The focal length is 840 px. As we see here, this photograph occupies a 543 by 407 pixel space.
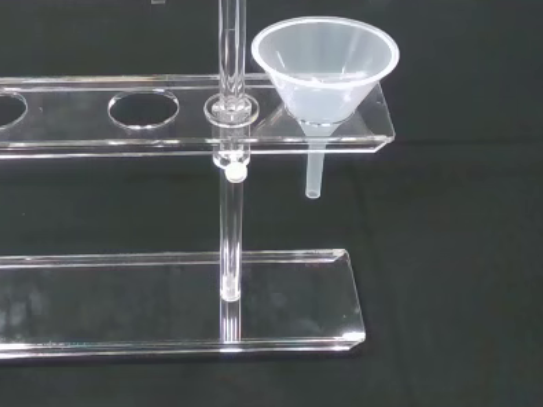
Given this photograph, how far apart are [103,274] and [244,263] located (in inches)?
4.48

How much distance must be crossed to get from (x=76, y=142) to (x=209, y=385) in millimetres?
206

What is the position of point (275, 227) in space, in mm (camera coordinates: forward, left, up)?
(723, -4, -21)

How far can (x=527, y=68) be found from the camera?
0.94 m

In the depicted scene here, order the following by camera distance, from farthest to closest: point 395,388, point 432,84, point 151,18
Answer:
1. point 151,18
2. point 432,84
3. point 395,388

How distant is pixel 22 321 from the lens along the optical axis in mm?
627

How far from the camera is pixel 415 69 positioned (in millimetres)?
925

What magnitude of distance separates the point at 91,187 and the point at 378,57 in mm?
326

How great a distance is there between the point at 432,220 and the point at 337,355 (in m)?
0.18

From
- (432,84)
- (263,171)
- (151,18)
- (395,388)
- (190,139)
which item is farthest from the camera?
(151,18)

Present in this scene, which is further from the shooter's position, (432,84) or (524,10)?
(524,10)

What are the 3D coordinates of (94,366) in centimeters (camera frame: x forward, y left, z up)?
(60.2, 12.8, -11.8)

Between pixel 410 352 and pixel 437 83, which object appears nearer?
pixel 410 352

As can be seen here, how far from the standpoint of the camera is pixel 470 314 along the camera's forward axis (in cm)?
66.1

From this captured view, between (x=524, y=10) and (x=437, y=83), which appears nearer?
(x=437, y=83)

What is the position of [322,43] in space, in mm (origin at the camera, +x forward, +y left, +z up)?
(546, -33, 104)

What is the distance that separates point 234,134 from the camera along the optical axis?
0.51 metres

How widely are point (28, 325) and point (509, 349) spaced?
0.36 metres

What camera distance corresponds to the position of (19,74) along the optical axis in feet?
2.90

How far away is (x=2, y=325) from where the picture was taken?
2.047 ft

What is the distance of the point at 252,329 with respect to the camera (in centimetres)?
63.4

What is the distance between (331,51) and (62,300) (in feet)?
0.93

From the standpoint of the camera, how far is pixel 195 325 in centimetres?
63.3
